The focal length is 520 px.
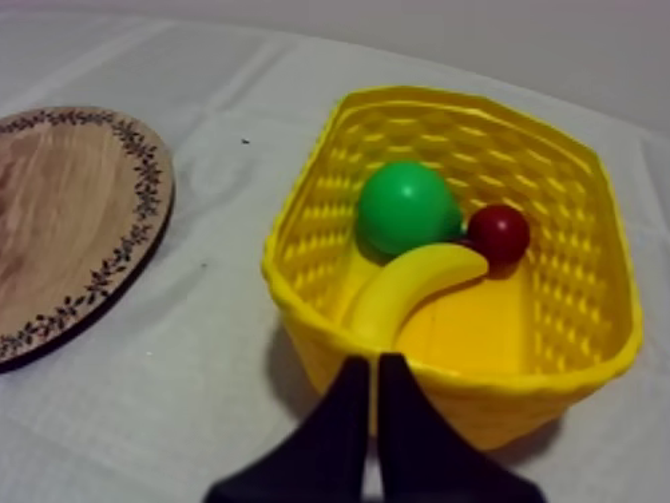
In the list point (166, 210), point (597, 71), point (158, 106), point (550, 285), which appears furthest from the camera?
point (597, 71)

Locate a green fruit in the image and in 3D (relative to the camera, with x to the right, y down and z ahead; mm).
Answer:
[408, 208], at (48, -29, 338)

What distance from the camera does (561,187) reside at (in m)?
0.342

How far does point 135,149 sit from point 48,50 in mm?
325

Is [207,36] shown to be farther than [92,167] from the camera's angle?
Yes

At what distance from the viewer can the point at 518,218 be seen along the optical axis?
1.164 ft

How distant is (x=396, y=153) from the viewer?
37.0 centimetres

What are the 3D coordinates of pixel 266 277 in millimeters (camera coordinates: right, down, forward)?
(-28, 11, 216)

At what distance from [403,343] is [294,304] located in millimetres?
135

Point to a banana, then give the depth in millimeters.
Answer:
[412, 288], 319 millimeters

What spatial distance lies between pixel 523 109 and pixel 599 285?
36.0cm

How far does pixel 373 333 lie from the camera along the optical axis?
29.0cm

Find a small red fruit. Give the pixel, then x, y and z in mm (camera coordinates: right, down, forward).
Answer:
(499, 232), at (114, -14, 350)

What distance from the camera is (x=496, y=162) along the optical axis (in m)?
0.363

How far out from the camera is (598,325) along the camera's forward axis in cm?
25.4

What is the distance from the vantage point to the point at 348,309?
0.308m

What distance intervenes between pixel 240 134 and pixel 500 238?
258 mm

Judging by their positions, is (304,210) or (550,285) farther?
(550,285)

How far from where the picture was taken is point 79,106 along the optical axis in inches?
19.41

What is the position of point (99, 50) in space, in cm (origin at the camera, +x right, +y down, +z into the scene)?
(-31.1, -25.8, 59.1)
